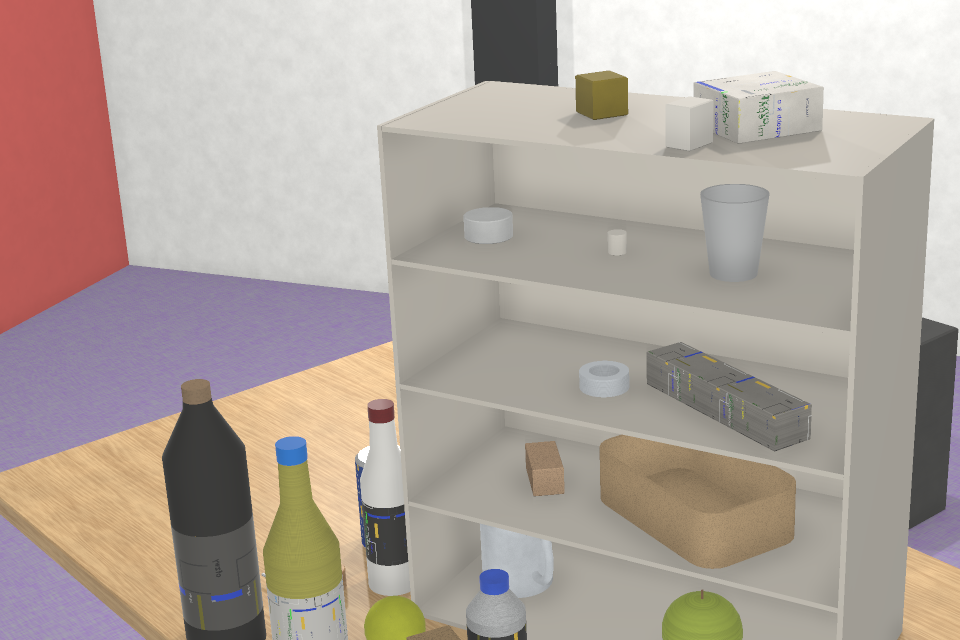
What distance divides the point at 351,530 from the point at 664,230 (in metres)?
0.591

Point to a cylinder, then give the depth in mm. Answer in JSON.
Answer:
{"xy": [488, 225], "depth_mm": 1607}

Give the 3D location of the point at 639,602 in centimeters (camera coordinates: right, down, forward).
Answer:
(18.1, 32.0, 173.3)

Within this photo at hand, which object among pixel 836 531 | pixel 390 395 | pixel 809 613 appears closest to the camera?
pixel 836 531

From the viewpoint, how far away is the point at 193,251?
17.590 ft

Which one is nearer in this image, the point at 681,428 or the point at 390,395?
the point at 681,428

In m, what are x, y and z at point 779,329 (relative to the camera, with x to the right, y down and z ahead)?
(0.317, 0.010, 1.618)

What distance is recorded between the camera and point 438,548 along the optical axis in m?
1.759

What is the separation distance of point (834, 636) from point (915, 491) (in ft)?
6.213

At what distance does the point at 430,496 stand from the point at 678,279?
0.399 metres

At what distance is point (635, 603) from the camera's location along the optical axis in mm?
1731

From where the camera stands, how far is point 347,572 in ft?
6.020

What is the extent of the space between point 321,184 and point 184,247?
2.086 feet

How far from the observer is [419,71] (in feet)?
15.615

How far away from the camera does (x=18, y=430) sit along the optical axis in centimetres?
420.9

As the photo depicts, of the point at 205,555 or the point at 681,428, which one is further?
the point at 205,555

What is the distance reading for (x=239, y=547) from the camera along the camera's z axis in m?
1.634

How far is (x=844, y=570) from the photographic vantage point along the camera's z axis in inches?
56.19
